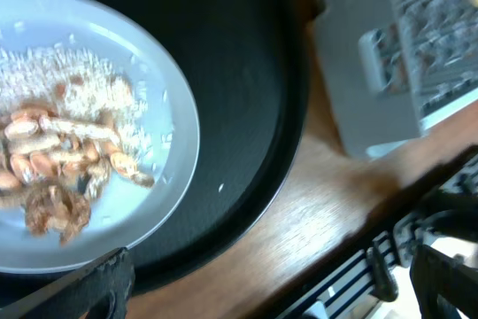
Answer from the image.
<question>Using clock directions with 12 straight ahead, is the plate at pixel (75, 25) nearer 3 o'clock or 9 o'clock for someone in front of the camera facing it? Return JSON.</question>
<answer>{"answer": "3 o'clock"}</answer>
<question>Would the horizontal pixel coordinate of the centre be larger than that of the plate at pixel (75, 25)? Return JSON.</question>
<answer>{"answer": "yes"}</answer>
